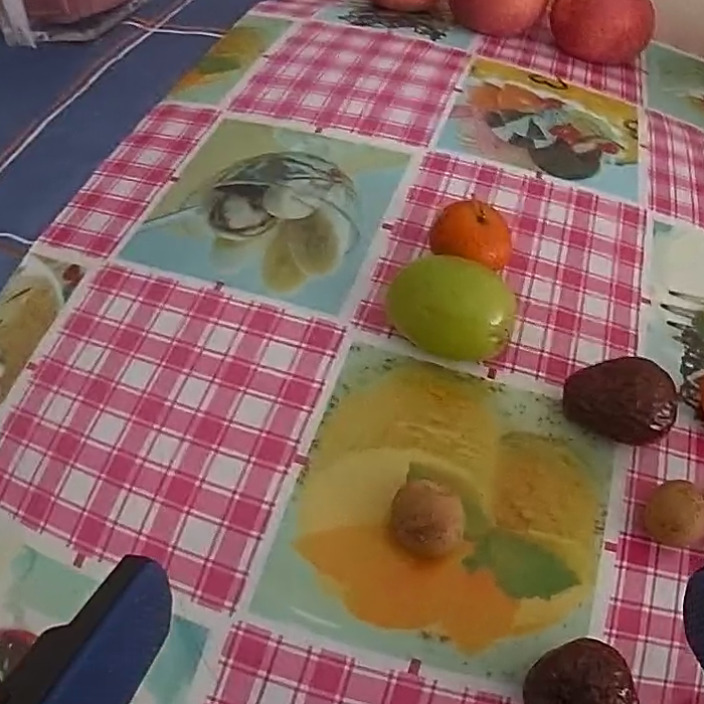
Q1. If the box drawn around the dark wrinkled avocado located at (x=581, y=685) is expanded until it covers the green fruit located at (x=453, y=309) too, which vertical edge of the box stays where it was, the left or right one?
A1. right

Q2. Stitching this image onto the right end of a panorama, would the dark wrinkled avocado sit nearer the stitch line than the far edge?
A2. no

